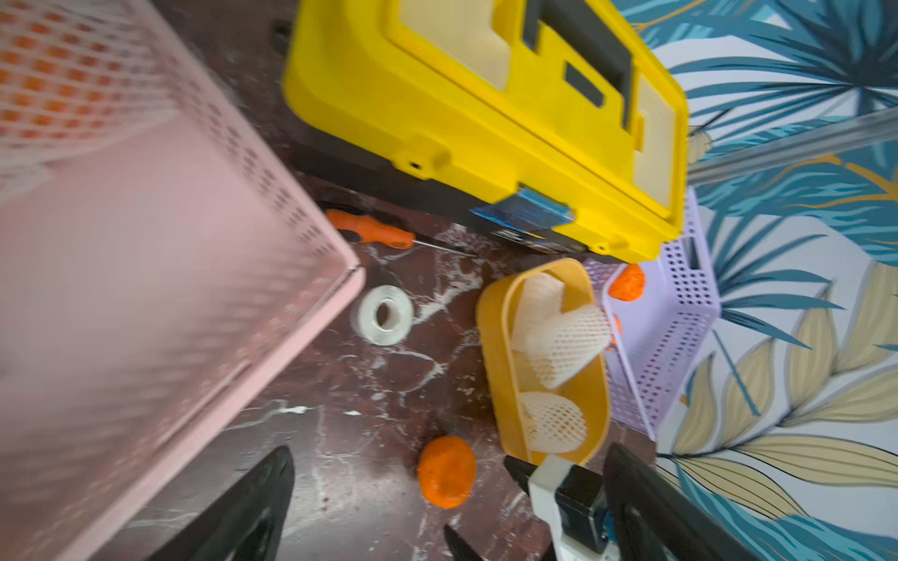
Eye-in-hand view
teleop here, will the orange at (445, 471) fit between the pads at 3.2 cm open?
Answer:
No
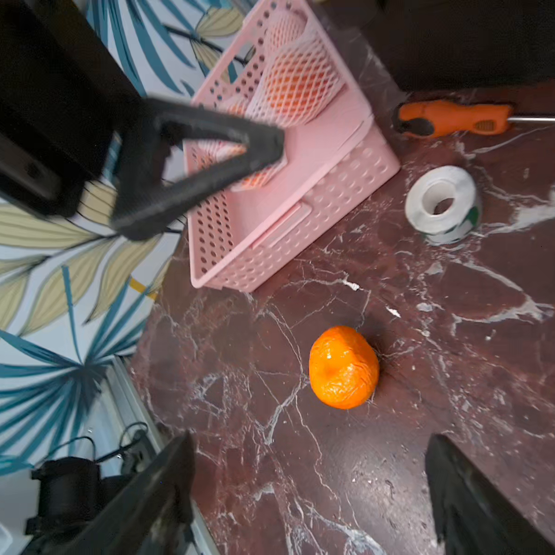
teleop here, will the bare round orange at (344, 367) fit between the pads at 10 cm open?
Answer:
Yes
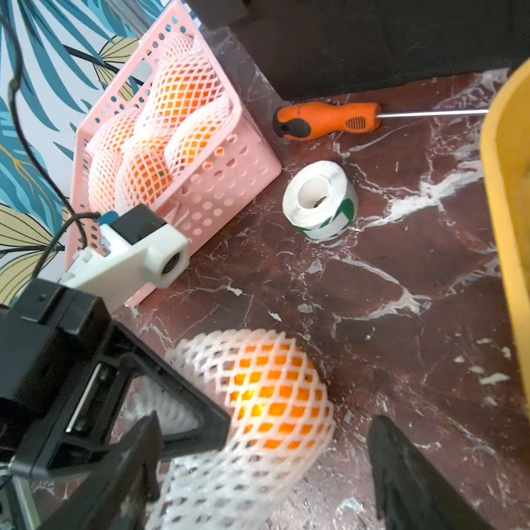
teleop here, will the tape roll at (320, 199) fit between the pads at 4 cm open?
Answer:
No
